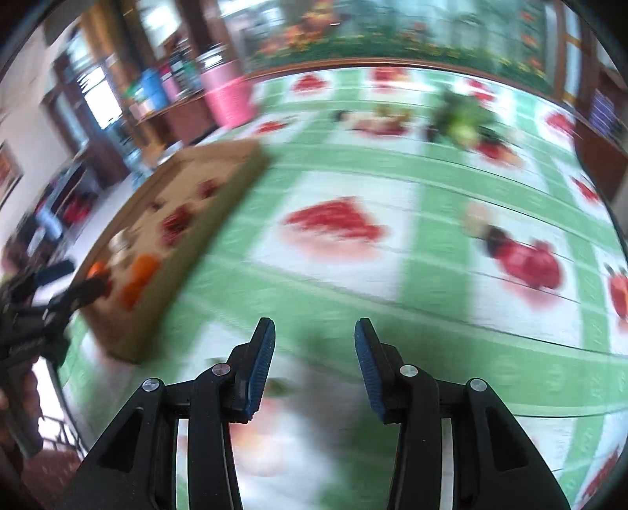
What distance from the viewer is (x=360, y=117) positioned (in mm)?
347

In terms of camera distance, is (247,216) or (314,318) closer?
(314,318)

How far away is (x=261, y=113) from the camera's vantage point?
450mm

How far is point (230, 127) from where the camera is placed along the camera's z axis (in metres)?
0.431

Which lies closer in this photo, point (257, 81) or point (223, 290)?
point (223, 290)

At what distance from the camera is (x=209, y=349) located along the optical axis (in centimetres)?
16.8

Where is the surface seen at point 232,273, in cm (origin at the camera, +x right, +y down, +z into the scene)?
(-7.1, 1.0, 20.7)

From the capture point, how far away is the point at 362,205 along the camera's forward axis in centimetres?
22.3

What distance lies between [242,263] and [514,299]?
23.6cm

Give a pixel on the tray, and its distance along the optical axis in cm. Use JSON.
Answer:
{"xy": [236, 157], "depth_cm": 30.9}

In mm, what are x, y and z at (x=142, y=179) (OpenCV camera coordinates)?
(-1544, -750, 1705)

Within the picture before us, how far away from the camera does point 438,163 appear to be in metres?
0.245

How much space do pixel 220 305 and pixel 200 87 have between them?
1670mm

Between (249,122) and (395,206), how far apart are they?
1.254 feet

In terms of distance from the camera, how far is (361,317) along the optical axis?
0.163 m

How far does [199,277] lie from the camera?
212 mm

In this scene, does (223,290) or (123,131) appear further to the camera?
(123,131)

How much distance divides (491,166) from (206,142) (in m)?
0.506
